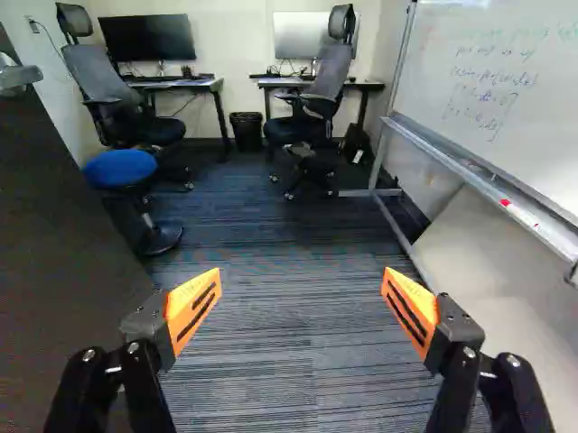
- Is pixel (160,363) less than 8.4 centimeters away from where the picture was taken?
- No.
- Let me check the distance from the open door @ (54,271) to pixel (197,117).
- approx 266.7 centimeters
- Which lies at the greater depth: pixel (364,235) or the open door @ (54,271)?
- Looks like pixel (364,235).
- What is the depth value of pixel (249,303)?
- It's roughly 110.3 centimeters from the lens.
